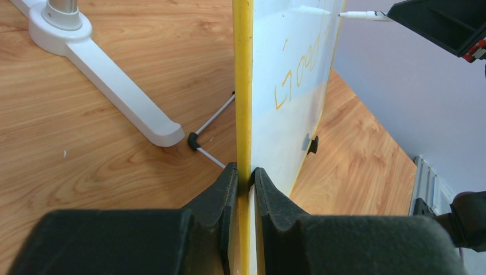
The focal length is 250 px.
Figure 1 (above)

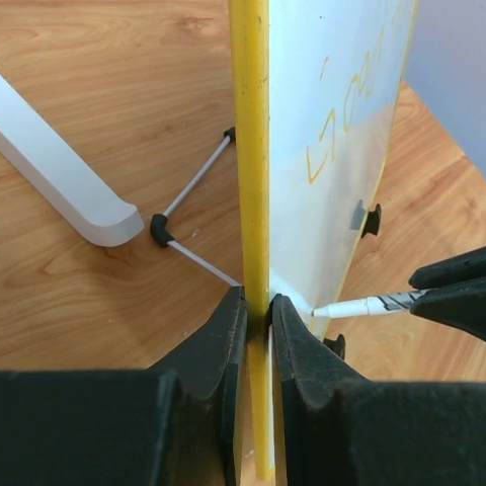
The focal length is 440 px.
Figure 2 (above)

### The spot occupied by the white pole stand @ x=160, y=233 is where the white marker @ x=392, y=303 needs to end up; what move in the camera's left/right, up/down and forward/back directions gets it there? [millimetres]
Left: 136 millimetres, then up: 38 millimetres, then forward: 90 millimetres

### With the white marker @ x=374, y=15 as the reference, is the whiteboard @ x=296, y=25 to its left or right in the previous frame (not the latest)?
Left

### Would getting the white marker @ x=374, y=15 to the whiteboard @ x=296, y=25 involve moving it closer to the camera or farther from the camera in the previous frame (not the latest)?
Closer

